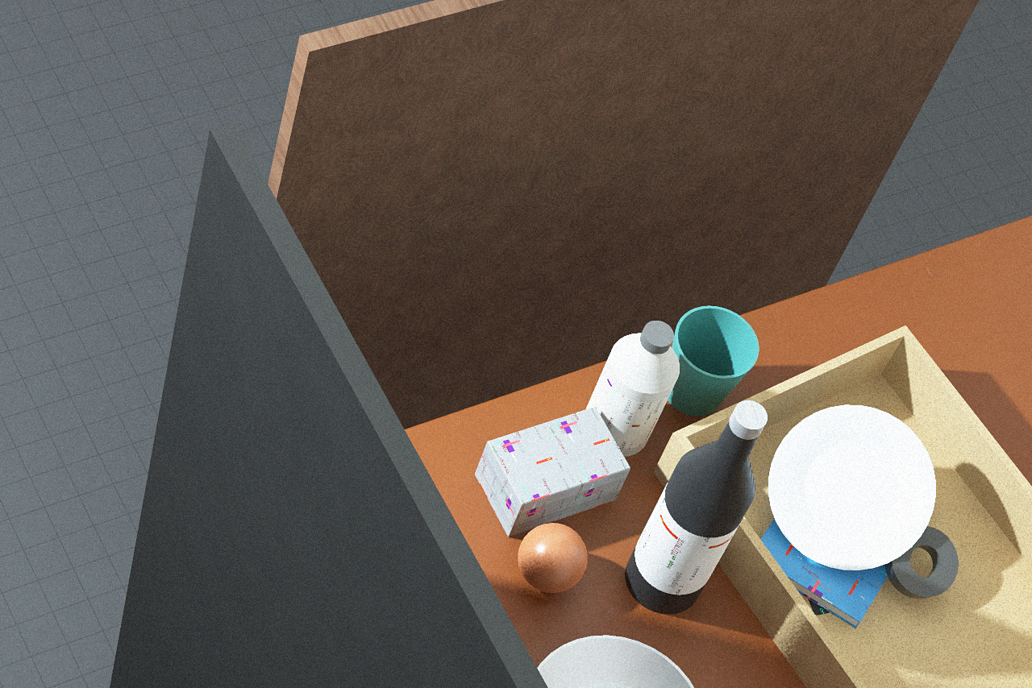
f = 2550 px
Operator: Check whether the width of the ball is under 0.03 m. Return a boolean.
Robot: false
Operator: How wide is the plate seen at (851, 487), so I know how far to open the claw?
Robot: ~0.16 m
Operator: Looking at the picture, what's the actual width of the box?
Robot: ~0.09 m
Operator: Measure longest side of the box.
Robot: ~0.14 m
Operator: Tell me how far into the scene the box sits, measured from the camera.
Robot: ~2.43 m
